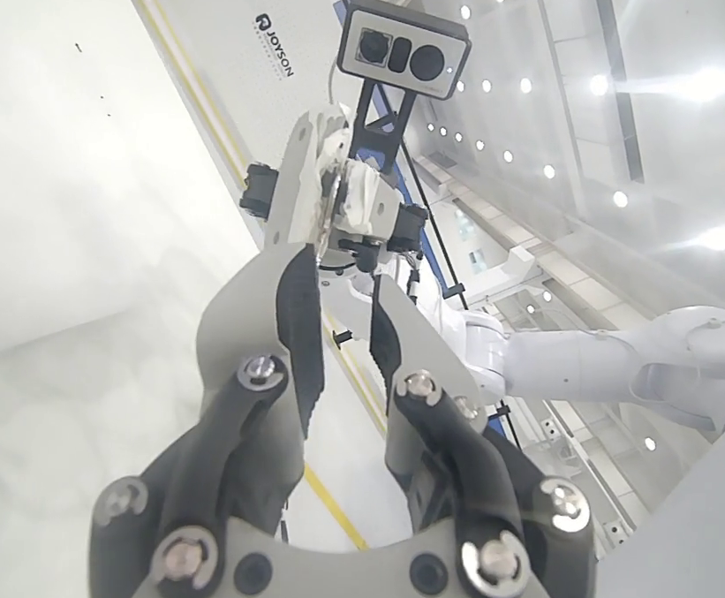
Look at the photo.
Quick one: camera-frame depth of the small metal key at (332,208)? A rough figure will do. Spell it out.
fourteen centimetres

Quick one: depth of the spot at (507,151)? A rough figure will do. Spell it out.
six hundred fifty-four centimetres

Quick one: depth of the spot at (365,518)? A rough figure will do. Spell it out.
two hundred fifty-eight centimetres

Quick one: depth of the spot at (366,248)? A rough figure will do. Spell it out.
twenty centimetres

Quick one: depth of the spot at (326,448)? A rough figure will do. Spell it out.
two hundred forty-three centimetres

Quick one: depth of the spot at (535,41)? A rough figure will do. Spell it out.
four hundred ninety-one centimetres

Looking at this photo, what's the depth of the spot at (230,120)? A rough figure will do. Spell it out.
two hundred seventy-six centimetres

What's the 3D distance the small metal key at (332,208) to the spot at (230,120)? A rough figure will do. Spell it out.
three hundred centimetres

